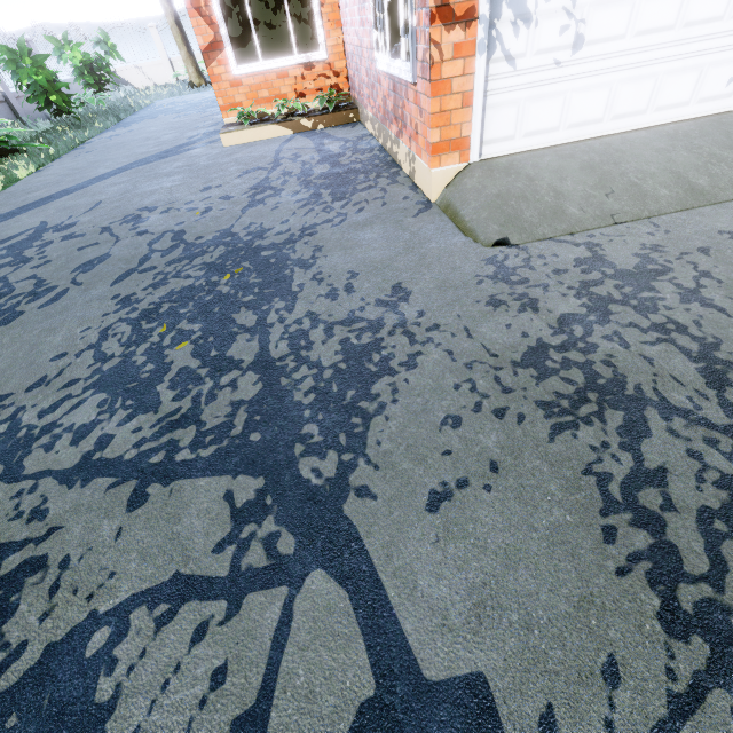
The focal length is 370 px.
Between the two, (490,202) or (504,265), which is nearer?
(504,265)

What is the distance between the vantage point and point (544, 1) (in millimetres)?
3246

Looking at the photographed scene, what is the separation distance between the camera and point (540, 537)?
4.96 ft

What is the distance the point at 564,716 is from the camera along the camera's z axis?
1138 millimetres

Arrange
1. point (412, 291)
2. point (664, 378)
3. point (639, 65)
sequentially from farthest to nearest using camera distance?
point (639, 65) → point (412, 291) → point (664, 378)

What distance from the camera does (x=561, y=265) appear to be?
2922mm

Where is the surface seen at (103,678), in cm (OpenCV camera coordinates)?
(-97, 116, 136)

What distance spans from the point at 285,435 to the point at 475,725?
55.6 inches

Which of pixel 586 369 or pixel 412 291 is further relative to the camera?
pixel 412 291

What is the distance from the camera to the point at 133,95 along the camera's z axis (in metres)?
19.0

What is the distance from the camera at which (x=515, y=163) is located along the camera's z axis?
151 inches

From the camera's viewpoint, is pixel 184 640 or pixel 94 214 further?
pixel 94 214

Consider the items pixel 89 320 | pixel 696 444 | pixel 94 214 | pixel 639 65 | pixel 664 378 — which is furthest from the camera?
pixel 94 214

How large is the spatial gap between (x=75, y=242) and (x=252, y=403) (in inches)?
170

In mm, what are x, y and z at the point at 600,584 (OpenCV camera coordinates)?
(875, 815, 1369)

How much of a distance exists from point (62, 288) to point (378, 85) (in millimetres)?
5042

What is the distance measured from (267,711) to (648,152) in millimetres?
5243

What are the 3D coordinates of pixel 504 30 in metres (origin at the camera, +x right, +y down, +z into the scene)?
(1.25, -3.05, 3.33)

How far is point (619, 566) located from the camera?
1.40 meters

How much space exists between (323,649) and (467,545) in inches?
26.5

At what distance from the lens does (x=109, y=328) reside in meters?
3.11

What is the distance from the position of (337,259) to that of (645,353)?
98.7 inches

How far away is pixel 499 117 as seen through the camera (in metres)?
3.80
